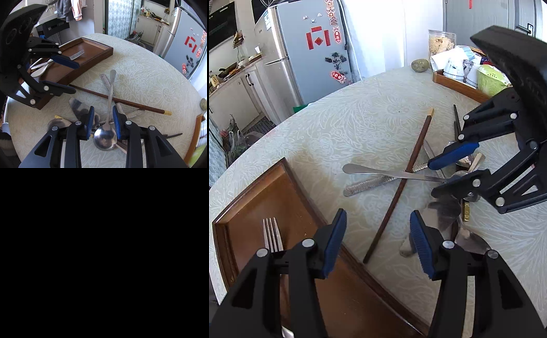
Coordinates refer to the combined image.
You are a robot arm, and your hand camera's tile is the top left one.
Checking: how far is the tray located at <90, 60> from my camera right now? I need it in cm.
19.7

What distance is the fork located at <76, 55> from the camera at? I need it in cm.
22.5

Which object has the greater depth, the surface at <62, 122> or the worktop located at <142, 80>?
worktop located at <142, 80>

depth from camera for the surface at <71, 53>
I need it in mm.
246

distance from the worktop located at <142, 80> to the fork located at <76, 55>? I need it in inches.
8.1

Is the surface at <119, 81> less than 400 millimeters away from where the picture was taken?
yes

